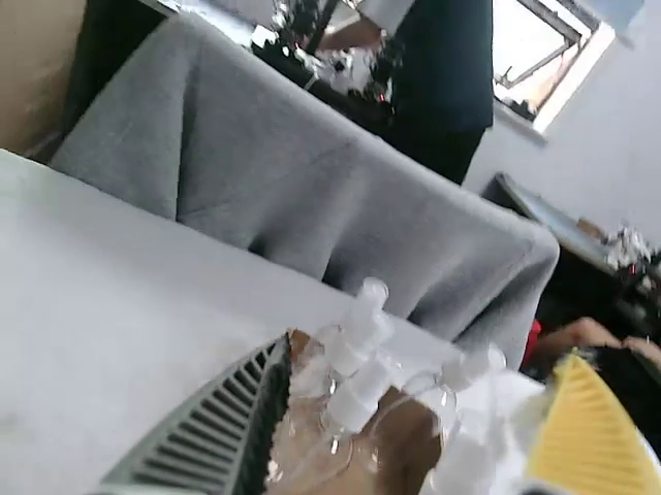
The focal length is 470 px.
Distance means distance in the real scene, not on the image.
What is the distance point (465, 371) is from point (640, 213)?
261.1 centimetres

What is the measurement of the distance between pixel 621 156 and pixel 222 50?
2.44 m

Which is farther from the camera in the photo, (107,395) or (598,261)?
(598,261)

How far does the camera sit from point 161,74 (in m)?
0.43

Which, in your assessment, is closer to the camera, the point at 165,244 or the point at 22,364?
the point at 22,364

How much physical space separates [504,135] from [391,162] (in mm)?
2056

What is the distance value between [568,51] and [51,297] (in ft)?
7.67

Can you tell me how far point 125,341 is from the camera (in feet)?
1.19

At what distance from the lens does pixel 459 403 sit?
0.52m

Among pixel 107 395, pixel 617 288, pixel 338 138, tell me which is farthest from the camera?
pixel 617 288

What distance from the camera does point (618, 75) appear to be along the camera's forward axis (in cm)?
215.1

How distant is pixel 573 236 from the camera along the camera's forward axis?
1945 millimetres

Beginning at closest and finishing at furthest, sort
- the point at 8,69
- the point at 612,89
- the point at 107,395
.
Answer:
the point at 107,395 → the point at 8,69 → the point at 612,89

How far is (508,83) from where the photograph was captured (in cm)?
216.8

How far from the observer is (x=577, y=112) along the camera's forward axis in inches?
88.04

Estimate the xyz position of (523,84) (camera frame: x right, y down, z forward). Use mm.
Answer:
(891, -770, 2171)

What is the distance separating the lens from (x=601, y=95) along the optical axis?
7.201ft

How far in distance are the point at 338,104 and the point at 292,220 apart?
0.59 m

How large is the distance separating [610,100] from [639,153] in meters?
0.32

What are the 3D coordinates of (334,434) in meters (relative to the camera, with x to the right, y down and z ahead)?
(0.002, 0.098, 0.248)

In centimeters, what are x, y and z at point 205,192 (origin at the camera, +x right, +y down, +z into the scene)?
(-13.4, -6.1, 49.6)

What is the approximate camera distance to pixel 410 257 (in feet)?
1.71

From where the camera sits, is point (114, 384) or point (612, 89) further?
point (612, 89)
